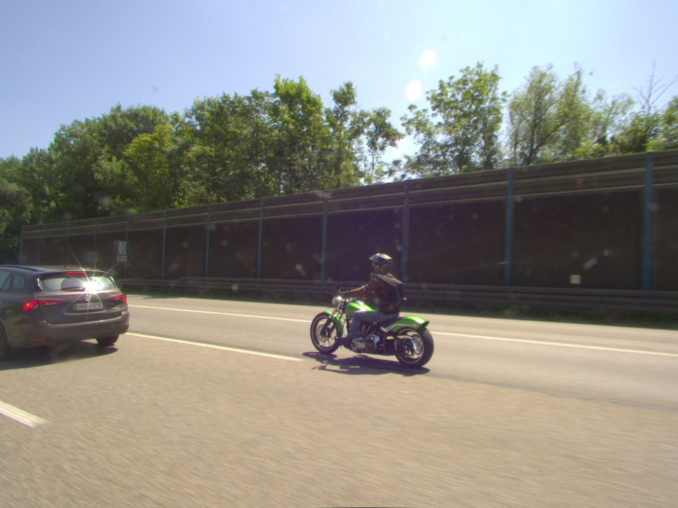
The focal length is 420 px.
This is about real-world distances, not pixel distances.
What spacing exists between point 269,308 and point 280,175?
17979 mm

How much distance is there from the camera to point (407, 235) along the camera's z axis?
16.5 metres

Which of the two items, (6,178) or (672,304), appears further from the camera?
(6,178)

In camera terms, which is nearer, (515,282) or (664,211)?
(664,211)

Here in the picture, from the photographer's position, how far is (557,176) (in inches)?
529

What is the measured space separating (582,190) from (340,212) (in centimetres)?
949

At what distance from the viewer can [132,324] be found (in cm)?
733

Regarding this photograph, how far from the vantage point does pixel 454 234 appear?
50.2ft

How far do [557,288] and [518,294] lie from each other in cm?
166

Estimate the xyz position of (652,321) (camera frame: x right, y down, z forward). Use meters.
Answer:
(8.52, 1.75, 10.80)

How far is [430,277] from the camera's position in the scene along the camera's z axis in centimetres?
1573

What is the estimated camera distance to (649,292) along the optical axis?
462 inches

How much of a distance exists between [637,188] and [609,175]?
34.0 inches

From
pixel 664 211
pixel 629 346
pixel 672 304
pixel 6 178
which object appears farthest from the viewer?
pixel 6 178

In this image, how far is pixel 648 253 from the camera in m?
11.8

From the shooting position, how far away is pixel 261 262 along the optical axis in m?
21.0

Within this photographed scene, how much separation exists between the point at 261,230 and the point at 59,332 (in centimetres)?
1491

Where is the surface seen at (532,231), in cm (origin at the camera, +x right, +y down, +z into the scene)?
(654, -74, 1371)

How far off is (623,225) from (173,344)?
42.0ft

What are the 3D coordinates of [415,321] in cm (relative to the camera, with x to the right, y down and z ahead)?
(111, 94, 601)

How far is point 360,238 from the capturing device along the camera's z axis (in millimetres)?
17631

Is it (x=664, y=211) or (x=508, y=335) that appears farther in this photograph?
(x=664, y=211)

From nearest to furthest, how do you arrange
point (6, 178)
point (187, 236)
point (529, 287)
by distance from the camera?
1. point (529, 287)
2. point (187, 236)
3. point (6, 178)
